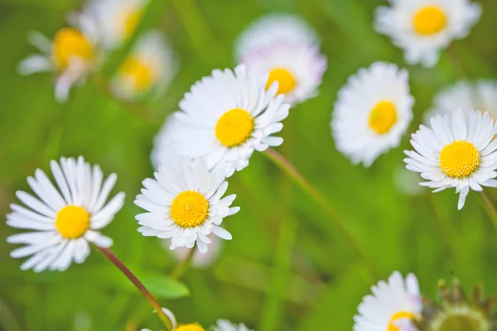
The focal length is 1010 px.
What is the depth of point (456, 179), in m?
0.155
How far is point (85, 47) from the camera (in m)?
0.241
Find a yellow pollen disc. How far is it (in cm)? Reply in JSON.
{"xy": [70, 46], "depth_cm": 23.9}
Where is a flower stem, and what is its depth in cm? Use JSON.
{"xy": [320, 203], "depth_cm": 17.7}
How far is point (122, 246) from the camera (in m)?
0.226
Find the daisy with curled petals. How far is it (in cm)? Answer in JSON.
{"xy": [63, 215], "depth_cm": 16.6}
